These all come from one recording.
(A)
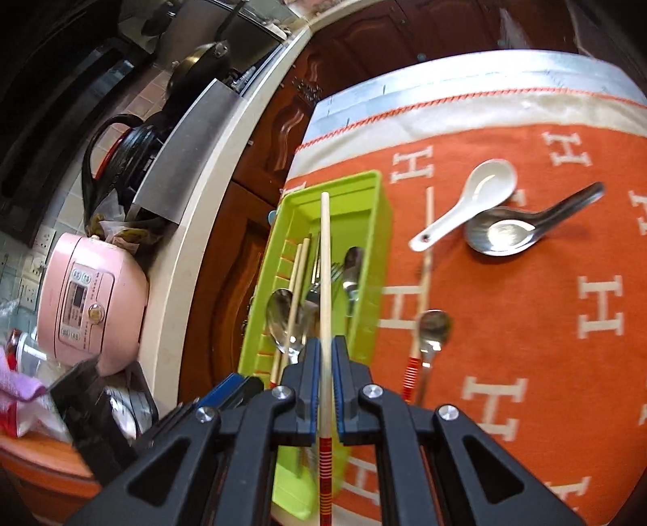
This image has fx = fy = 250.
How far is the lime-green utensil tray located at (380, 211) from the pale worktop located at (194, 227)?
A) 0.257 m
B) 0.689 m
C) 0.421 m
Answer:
A) 0.257 m
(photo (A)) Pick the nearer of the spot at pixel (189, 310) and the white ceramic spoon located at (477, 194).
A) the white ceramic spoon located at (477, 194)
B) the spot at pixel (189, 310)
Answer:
A) the white ceramic spoon located at (477, 194)
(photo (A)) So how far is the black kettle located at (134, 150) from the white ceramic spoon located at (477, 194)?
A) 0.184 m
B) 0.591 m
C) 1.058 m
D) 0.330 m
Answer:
B) 0.591 m
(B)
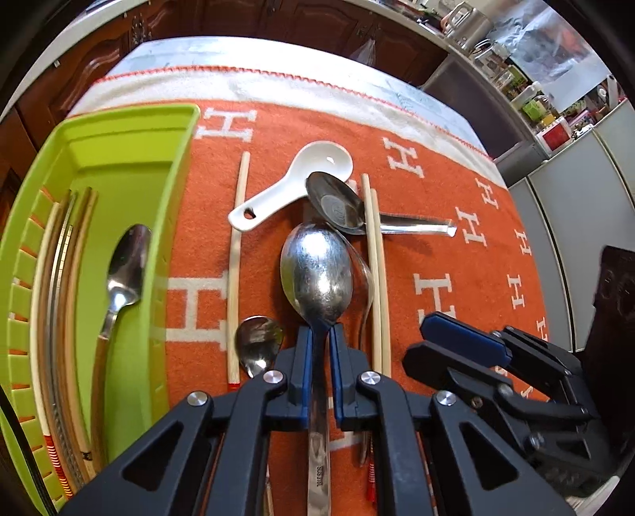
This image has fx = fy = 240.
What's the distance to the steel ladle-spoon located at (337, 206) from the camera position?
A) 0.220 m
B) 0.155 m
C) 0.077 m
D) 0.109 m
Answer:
B) 0.155 m
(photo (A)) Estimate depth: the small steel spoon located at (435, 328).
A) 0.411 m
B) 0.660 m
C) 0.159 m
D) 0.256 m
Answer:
C) 0.159 m
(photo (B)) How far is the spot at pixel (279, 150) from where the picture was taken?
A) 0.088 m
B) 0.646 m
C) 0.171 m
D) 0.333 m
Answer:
C) 0.171 m
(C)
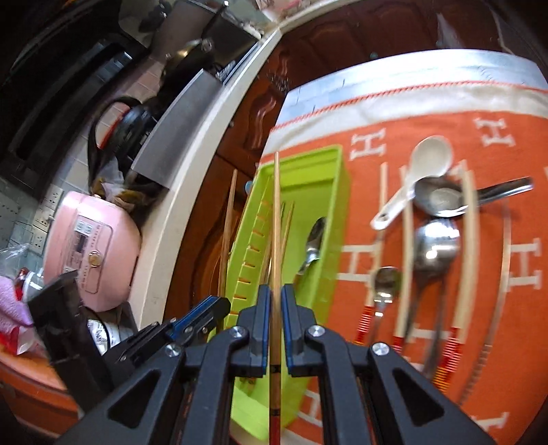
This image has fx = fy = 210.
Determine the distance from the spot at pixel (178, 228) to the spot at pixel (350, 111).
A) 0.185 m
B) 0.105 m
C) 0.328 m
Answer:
C) 0.328 m
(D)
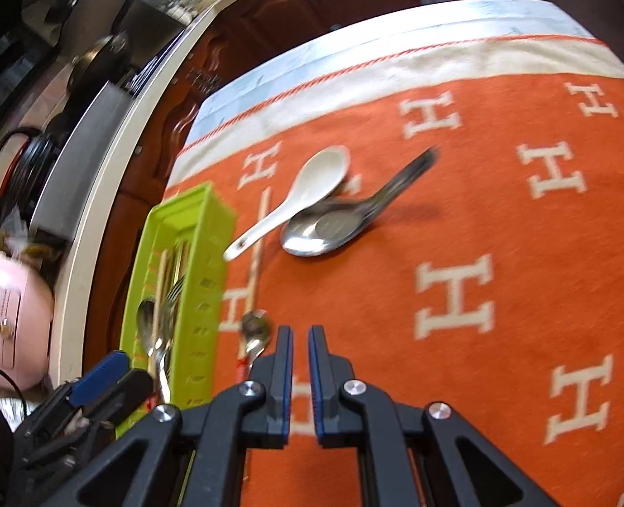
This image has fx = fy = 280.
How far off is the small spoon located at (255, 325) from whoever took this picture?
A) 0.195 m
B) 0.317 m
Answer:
A) 0.195 m
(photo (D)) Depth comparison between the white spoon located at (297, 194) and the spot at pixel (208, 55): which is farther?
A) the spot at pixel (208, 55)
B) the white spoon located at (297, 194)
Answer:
A) the spot at pixel (208, 55)
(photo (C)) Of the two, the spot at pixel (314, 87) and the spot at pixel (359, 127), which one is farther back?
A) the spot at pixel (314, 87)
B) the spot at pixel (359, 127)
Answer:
A) the spot at pixel (314, 87)
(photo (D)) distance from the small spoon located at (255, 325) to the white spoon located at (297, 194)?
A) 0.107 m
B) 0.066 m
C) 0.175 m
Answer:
A) 0.107 m
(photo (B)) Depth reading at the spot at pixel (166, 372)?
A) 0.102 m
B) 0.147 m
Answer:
A) 0.102 m
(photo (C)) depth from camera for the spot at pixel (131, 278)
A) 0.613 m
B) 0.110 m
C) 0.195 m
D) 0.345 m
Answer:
D) 0.345 m
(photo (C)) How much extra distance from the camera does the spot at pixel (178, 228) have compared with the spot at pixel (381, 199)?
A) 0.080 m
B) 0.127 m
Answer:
B) 0.127 m
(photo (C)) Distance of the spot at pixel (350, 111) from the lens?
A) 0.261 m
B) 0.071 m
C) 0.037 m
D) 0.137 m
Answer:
A) 0.261 m
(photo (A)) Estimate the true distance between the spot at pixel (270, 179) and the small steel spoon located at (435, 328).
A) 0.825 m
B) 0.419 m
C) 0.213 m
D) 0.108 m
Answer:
B) 0.419 m
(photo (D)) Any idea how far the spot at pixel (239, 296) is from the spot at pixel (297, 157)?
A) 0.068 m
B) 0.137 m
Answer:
B) 0.137 m
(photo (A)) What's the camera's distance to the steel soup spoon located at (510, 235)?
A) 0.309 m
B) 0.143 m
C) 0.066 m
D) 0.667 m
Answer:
B) 0.143 m
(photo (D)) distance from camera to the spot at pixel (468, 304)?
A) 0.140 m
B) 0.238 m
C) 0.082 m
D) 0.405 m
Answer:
A) 0.140 m
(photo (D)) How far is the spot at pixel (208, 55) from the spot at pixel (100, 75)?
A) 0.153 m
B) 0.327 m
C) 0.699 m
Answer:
B) 0.327 m
